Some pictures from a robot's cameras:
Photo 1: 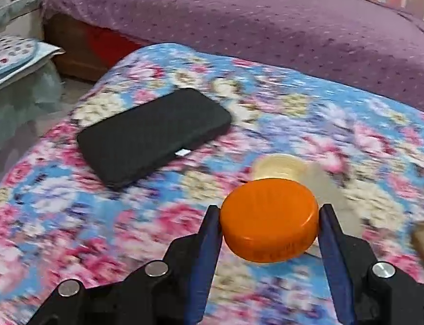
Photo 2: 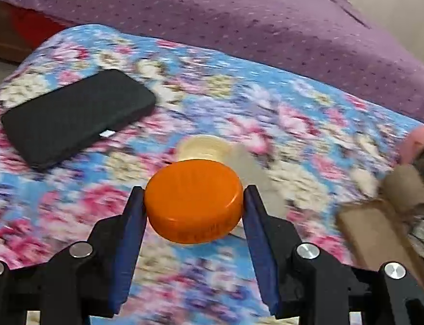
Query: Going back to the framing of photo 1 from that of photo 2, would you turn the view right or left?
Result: Left
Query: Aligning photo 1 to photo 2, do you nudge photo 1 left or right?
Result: Left
